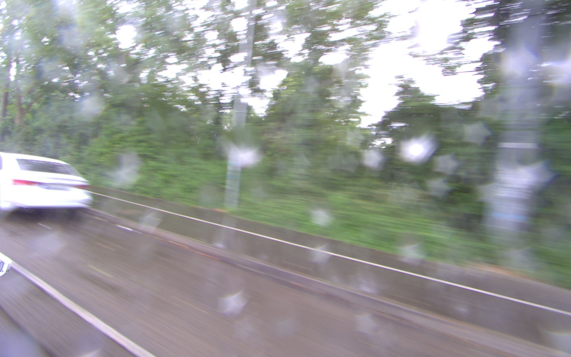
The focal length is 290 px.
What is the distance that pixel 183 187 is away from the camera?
468 inches

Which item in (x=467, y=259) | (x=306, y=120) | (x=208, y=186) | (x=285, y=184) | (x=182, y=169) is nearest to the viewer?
(x=467, y=259)

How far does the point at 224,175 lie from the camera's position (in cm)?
1210

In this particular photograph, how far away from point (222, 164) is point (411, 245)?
807cm

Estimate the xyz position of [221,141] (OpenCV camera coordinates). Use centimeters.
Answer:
(-335, -222, 1502)

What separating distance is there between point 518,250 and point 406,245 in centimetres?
252

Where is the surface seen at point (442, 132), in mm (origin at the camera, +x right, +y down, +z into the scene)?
(4950, -1645, 9326)

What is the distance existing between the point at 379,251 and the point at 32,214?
8.58 meters

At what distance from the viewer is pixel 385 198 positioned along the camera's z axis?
8.54 metres

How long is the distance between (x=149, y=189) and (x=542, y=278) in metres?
13.1

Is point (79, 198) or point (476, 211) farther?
point (476, 211)

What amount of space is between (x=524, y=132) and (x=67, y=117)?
20.7 m

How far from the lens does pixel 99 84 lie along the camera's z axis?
1902 cm

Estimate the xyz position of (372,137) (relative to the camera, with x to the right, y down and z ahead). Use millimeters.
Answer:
(3833, -2107, 13105)

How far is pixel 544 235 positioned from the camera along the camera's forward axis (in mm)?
7461

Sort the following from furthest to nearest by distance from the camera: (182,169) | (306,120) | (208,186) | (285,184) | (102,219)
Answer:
1. (182,169)
2. (208,186)
3. (285,184)
4. (306,120)
5. (102,219)

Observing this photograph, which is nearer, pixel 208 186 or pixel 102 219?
pixel 102 219

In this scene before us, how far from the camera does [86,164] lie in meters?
15.0

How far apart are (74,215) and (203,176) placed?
4.74m

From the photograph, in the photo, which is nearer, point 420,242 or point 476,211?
point 420,242

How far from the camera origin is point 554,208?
24.0 feet

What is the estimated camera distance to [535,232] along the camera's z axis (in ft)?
25.9

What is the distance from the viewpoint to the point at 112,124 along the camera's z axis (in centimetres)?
1500
